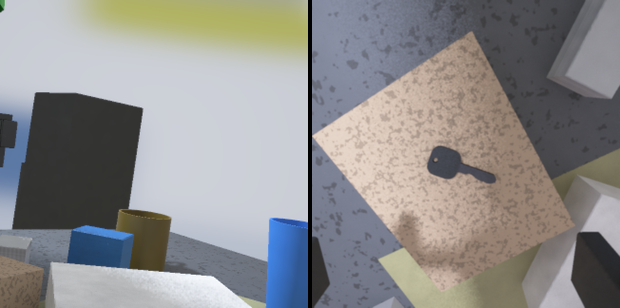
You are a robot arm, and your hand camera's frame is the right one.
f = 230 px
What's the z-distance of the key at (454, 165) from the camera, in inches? 6.5
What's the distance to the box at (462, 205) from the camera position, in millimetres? 180
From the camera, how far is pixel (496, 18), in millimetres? 181
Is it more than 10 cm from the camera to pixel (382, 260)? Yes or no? Yes.
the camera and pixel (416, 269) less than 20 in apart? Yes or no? Yes.
